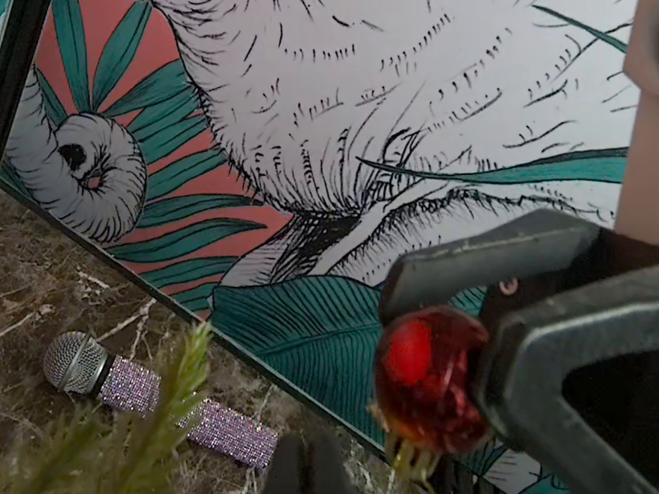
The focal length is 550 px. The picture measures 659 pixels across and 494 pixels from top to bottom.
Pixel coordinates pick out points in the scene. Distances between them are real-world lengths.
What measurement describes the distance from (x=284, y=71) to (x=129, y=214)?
293mm

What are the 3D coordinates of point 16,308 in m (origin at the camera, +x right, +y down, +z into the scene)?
(-0.326, 0.056, 0.579)

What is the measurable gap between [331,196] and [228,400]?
24.3 cm

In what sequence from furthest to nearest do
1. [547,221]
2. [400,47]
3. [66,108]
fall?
[66,108] → [400,47] → [547,221]

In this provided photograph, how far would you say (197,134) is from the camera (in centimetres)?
67.2

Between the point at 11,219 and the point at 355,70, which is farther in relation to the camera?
the point at 11,219

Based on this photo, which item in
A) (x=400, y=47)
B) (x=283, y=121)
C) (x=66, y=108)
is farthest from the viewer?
(x=66, y=108)

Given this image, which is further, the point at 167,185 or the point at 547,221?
the point at 167,185

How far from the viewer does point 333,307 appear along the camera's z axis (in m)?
0.722

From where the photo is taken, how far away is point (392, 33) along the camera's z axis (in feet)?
1.863

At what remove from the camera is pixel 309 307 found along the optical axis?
73.0 centimetres

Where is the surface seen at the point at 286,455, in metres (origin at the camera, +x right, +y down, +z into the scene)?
(-0.007, 0.030, 0.093)

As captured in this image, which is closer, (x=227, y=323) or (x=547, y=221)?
(x=547, y=221)

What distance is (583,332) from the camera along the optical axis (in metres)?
0.102

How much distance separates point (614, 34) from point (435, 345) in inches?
20.86

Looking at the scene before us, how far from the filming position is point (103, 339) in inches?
23.97

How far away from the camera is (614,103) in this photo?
0.550m

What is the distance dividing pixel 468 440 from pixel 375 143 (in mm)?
536

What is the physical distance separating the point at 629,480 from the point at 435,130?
0.515 meters

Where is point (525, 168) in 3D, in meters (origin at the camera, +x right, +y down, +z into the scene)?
(0.208, -0.082, 0.597)

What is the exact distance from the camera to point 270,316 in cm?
74.9

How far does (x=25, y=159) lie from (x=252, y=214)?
33.9 centimetres

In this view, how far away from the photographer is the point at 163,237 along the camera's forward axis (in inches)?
29.28
